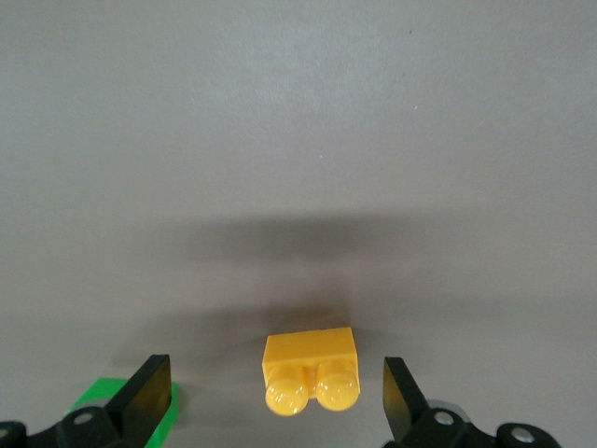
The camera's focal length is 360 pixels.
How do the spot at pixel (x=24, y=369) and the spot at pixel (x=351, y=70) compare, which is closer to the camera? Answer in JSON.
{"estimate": "spot at pixel (x=351, y=70)"}
